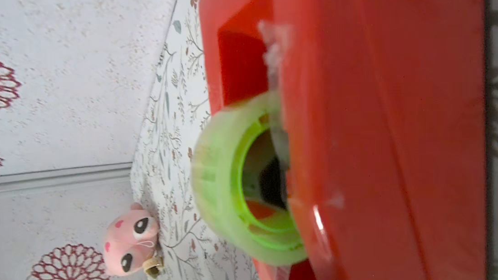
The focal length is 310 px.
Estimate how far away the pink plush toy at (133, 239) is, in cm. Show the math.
Actual size: about 8.4 cm
Edge pixels: (105, 238), (156, 240)
Size in the image = sqrt((156 - 105)^2 + (240 - 238)^2) = 51 px
Depth = focal length * actual size / size in the image = 310 * 8.4 / 51 = 51.1 cm
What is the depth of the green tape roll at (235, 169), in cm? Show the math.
Actual size: about 3.6 cm
Edge pixels: (229, 106), (255, 258)
Size in the image = sqrt((255 - 229)^2 + (258 - 106)^2) = 154 px
Depth = focal length * actual size / size in the image = 310 * 3.6 / 154 = 7.2 cm
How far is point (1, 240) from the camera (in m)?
0.69
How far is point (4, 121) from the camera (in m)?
0.52
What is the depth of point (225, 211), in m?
0.07
